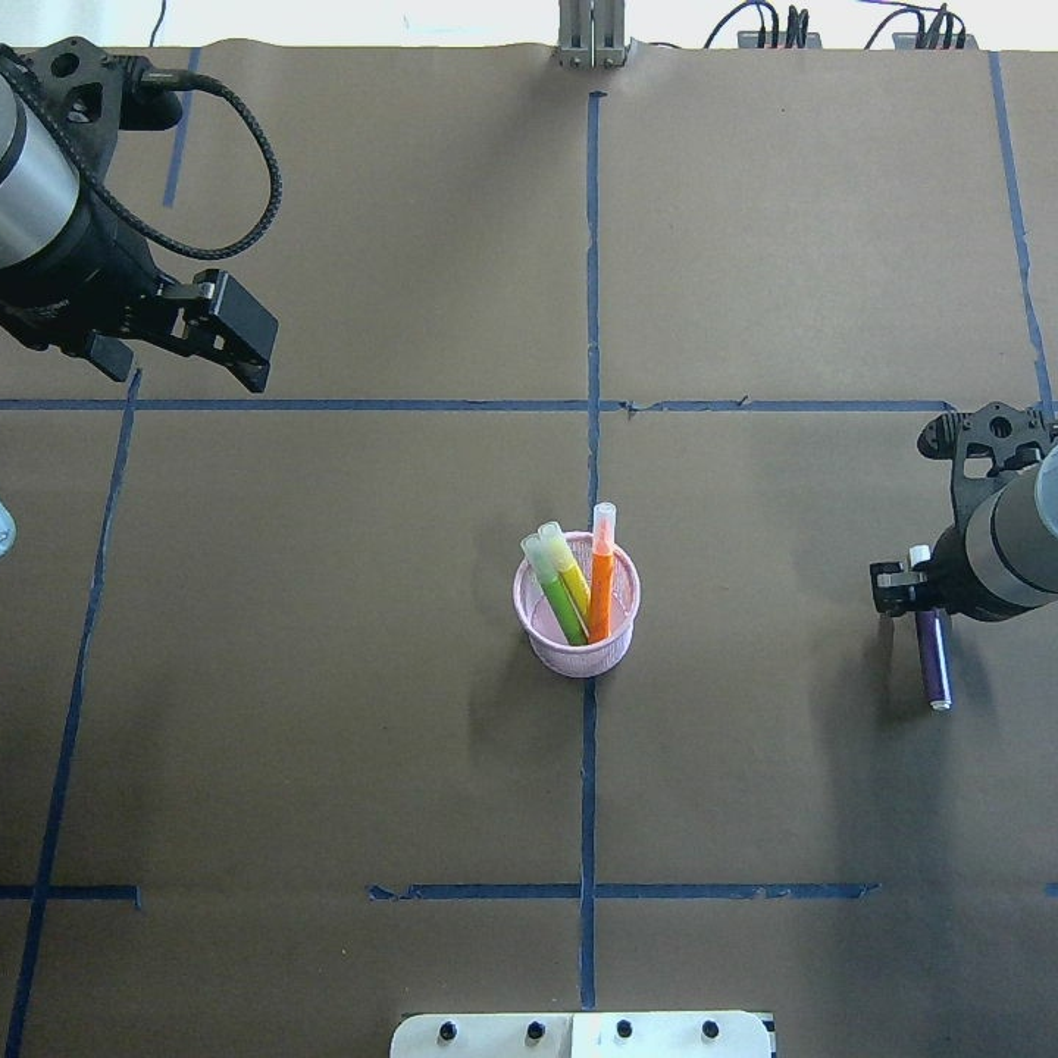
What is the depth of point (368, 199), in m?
0.977
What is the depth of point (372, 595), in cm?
83.4
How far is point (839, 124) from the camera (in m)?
1.010
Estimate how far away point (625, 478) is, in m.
0.871
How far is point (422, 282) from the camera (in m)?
0.941
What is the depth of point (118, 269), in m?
0.501
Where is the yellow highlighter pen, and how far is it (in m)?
(563, 554), 0.750 m
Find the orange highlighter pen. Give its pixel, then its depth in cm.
(601, 545), 74.0 cm
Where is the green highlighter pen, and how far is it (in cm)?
(540, 559), 74.2 cm
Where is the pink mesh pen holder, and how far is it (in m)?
(609, 659), 0.804 m
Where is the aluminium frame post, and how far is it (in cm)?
(591, 33), 99.2 cm
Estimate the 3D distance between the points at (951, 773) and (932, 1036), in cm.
18.6
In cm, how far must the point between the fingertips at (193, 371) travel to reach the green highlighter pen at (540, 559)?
26.1
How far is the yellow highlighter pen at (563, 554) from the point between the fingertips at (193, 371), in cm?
27.7
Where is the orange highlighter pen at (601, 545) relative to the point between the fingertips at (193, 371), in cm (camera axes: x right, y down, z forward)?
25.3, 11.0, 10.1
